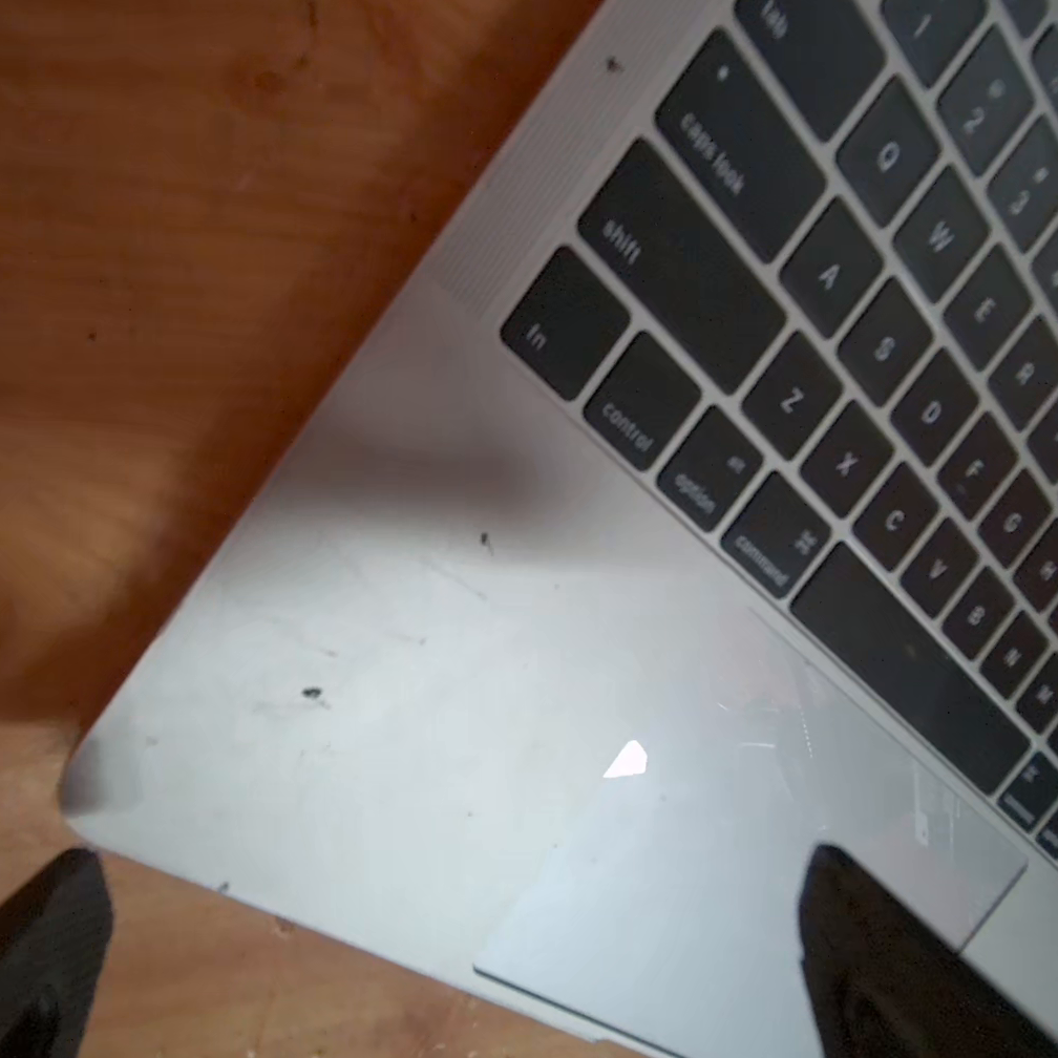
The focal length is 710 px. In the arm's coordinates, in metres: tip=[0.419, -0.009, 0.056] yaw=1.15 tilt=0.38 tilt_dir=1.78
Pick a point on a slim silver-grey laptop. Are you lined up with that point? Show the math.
Slim silver-grey laptop: at (799, 503)
Where the gripper would land: (393, 761)
Offset right in the image ≈ 0.078 m
Offset up in the image ≈ 0.036 m
Image right, in the arm's axes = (cos(yaw), sin(yaw)) = (cos(1.15), sin(1.15)) = (0.408, 0.913)
Image up, in the arm's axes = (-sin(yaw), cos(yaw)) = (-0.913, 0.408)
Move = offset right × image right + offset up × image up = 0.078 × (0.408, 0.913) + 0.036 × (-0.913, 0.408) = (-0.001, 0.086) m
Goal = tip + move = (0.419, -0.009) + (-0.001, 0.086) = (0.418, 0.077) m
Length of the move = √((-0.001)² + 0.086²) = 0.086 m
Lined up (within 0.02 m)? 0.086 ≥ 0.02, so no
